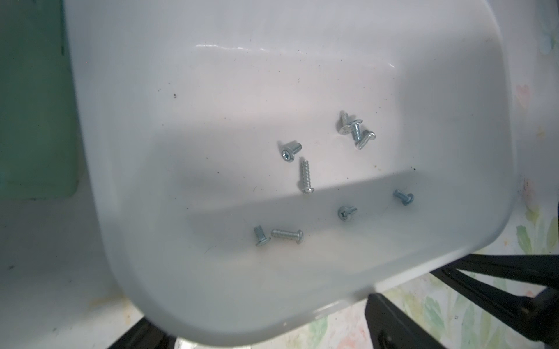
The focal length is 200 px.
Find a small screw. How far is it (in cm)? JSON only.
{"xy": [282, 234], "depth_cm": 14.1}
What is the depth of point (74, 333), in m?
0.109
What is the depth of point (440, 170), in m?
0.176
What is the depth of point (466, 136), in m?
0.164
